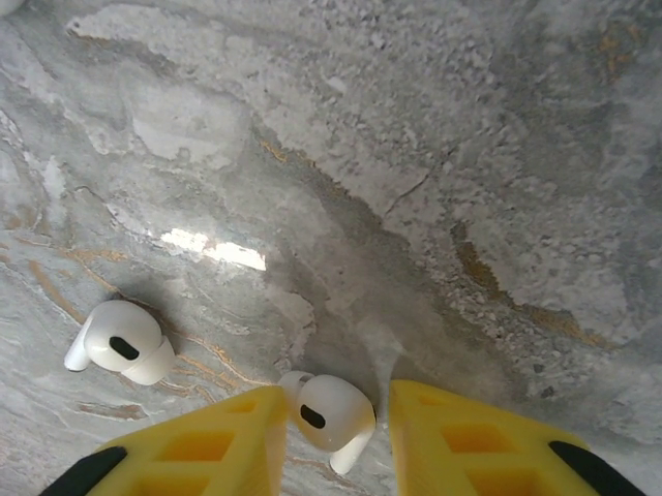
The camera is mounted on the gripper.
### What width must the gripper clear to close on the white earbud at (329, 408)? I need it in millimetres. Tell me briefly.
For the white earbud at (329, 408), the width is 15 mm.

### How long is the white earbud at (329, 408), as best you can tell? I need it in millimetres. Tell me briefly.
Physically, the white earbud at (329, 408) is about 25 mm in length.

